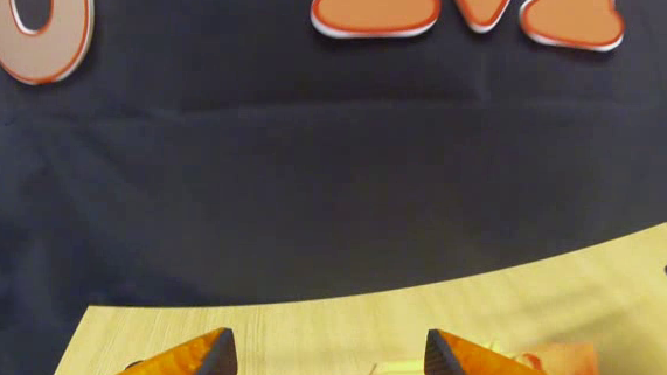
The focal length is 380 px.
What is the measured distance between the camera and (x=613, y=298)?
0.427 metres

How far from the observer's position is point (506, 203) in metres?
0.459

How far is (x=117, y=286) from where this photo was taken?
50.1cm

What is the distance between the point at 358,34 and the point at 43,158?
0.425 metres

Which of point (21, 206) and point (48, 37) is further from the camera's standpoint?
point (21, 206)

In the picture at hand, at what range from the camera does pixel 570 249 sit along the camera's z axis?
538 mm

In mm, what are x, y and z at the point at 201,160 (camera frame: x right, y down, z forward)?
(-148, -34, 399)

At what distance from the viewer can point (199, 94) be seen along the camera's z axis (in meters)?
0.359

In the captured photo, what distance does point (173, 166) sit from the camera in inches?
15.77

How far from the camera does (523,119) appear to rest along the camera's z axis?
39.2cm

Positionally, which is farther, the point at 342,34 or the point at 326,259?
the point at 326,259

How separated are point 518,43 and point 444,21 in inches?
3.57

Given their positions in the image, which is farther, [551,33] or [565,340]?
[565,340]

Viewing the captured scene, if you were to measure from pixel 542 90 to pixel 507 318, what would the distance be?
13.38 inches

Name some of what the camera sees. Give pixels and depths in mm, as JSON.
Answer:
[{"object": "pale wooden desk", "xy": [332, 326], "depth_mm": 475}]

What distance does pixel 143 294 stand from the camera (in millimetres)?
512

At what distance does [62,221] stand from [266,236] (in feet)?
1.002

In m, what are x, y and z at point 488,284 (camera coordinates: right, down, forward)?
(0.237, 0.169, 0.519)
